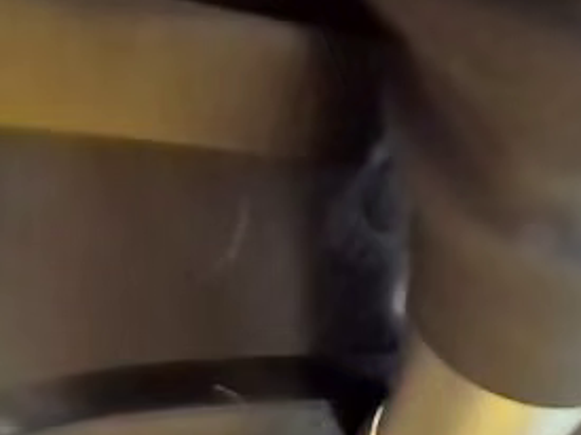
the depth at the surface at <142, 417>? The depth is 9 cm.
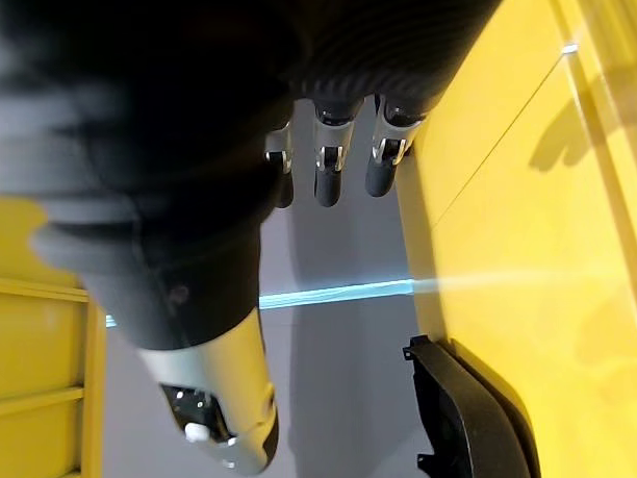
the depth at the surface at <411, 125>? The depth is 13 cm.
